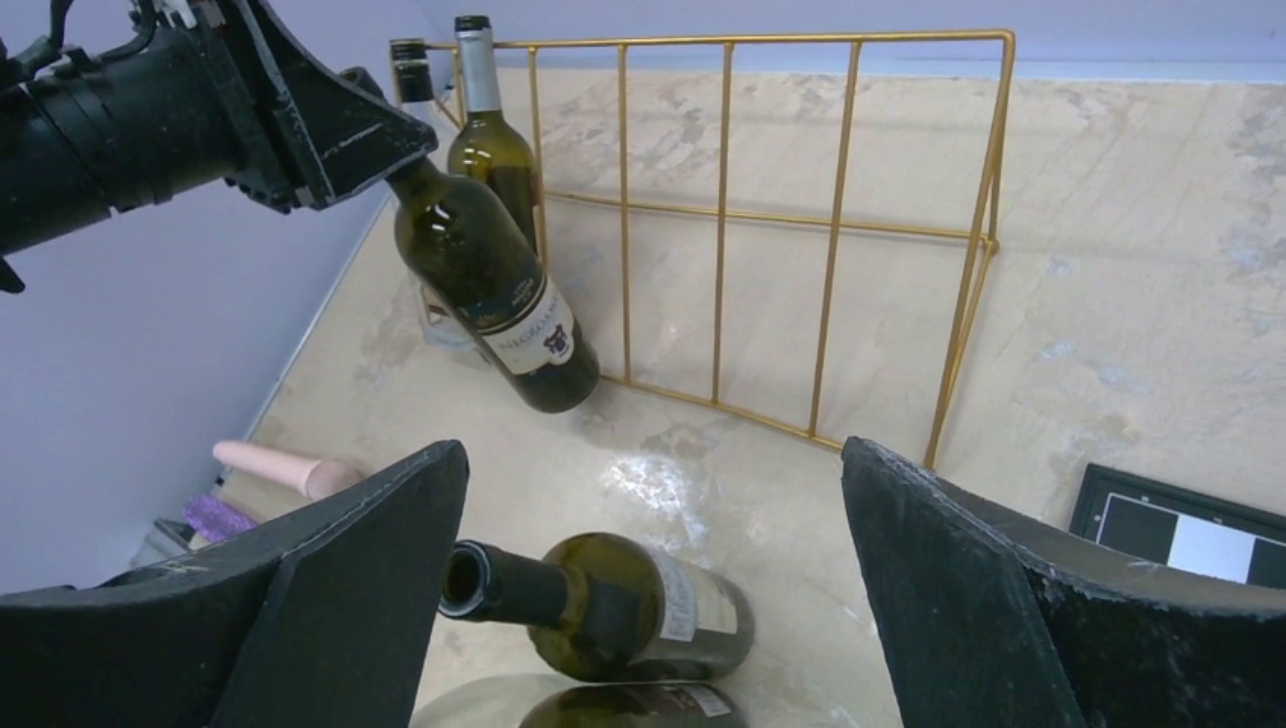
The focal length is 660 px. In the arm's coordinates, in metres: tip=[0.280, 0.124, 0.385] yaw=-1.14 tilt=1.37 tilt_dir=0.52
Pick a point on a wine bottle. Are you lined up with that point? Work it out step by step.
Wine bottle: at (631, 615)
Spot straight below the gripper: (866, 672)
Error right in the image ≈ -0.083 m
Error up in the image ≈ 0.008 m
Image right, in the arm's axes = (cos(yaw), sin(yaw)) = (cos(-1.14), sin(-1.14)) = (0.418, -0.909)
Image up, in the arm's axes = (-sin(yaw), cos(yaw)) = (0.909, 0.418)
Move = error right × image right + error up × image up = -0.083 × (0.418, -0.909) + 0.008 × (0.909, 0.418) = (-0.027, 0.079) m
Target = tip + move = (0.280, 0.124) + (-0.027, 0.079) = (0.253, 0.203) m
Distance to move = √((-0.027)² + 0.079²) = 0.083 m
Lined up (within 0.02 m)? 0.083 ≥ 0.02, so no
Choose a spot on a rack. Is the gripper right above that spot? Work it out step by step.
Rack: at (944, 37)
Spot straight below the gripper: (866, 672)
Error right in the image ≈ 0.120 m
Error up in the image ≈ 0.292 m
Image right, in the arm's axes = (cos(yaw), sin(yaw)) = (cos(-1.14), sin(-1.14)) = (0.418, -0.909)
Image up, in the arm's axes = (-sin(yaw), cos(yaw)) = (0.909, 0.418)
Move = error right × image right + error up × image up = 0.120 × (0.418, -0.909) + 0.292 × (0.909, 0.418) = (0.316, 0.013) m
Target = tip + move = (0.280, 0.124) + (0.316, 0.013) = (0.596, 0.137) m
Distance to move = √(0.316² + 0.013²) = 0.316 m
Lined up (within 0.02 m)? 0.316 ≥ 0.02, so no
